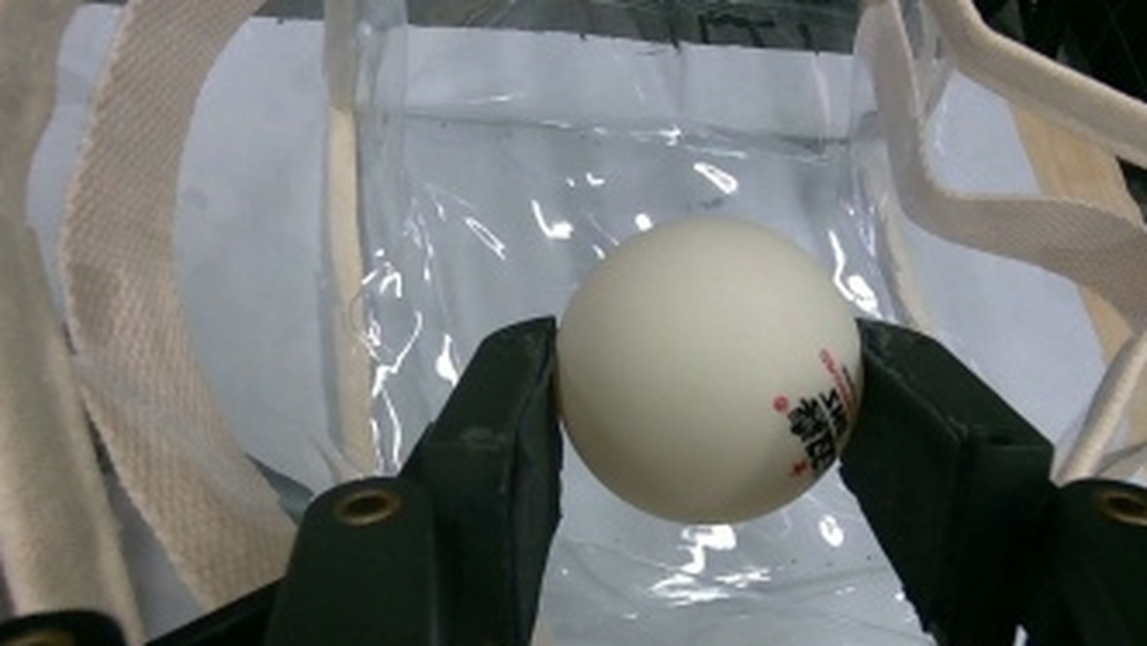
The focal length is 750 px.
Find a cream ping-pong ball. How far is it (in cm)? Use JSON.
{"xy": [706, 340], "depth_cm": 7.8}
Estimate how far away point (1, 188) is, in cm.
8.7
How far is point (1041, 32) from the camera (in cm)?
123.2
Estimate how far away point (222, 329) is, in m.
0.26
